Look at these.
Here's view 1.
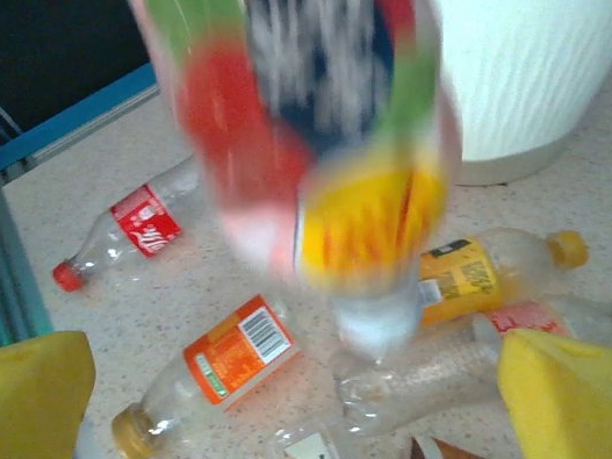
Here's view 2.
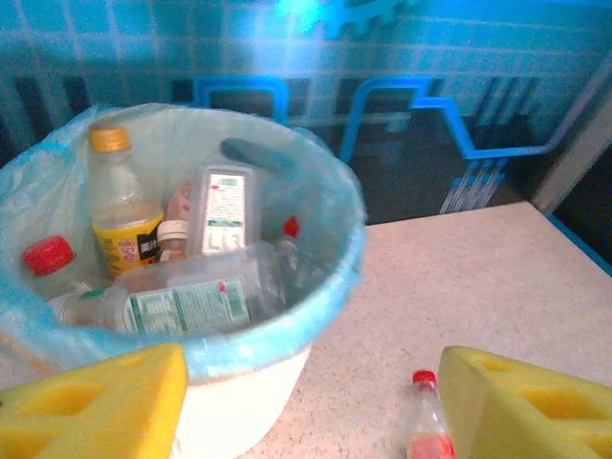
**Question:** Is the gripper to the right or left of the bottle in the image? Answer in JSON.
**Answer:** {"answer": "right"}

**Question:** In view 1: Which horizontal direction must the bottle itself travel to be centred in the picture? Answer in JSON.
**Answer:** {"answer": "right"}

